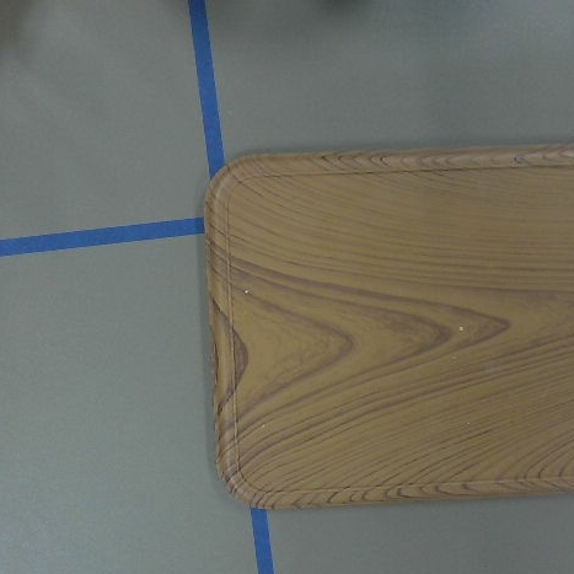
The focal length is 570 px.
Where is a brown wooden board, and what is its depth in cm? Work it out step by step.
Location: (438, 320)
Endpoints: (434, 152), (445, 497)
Apparent size = √((445 - 434)² + (497 - 152)²) = 345 px
Real size ≈ 21.2 cm
Distance from the camera = focal length · real size / apparent size = 570 · 21.2 / 345 = 35.0 cm
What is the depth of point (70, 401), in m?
0.351
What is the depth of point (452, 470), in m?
0.354
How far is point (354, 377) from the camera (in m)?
0.347
